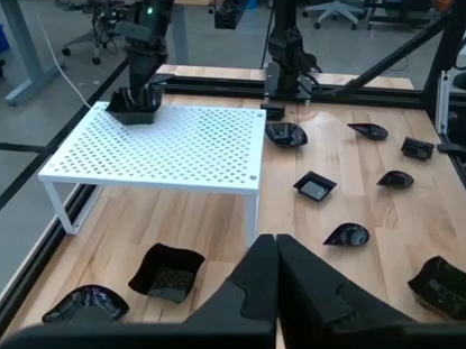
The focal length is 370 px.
the glossy black polygonal mini plate near (92, 305) in-plane gripper correction: 0.214 meters left, 0.254 meters down
the glossy black polygonal mini plate near (92, 305) distance from lens: 0.483 meters
